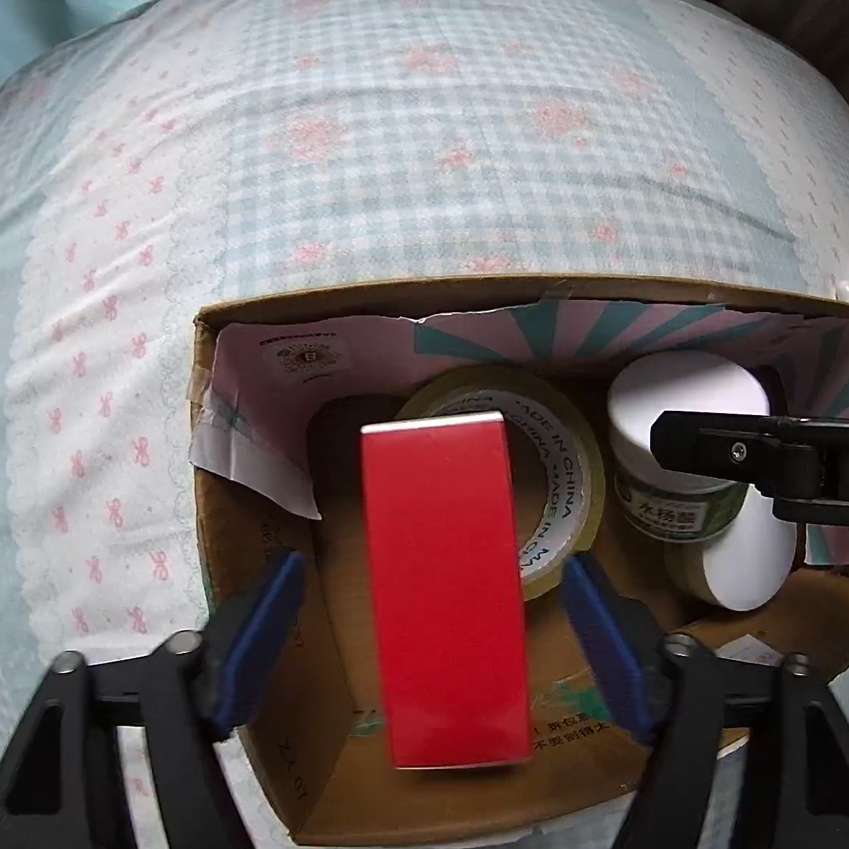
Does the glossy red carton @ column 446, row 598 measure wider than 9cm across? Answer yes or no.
No
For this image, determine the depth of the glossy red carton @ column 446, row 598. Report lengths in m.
The glossy red carton @ column 446, row 598 appears at a camera distance of 0.122m.
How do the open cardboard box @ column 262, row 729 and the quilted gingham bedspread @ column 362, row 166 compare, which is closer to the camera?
Of the open cardboard box @ column 262, row 729 and the quilted gingham bedspread @ column 362, row 166, the shallower in depth is the open cardboard box.
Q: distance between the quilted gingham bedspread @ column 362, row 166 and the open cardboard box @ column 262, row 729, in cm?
Between the quilted gingham bedspread @ column 362, row 166 and the open cardboard box @ column 262, row 729, the distance is 27.6cm.
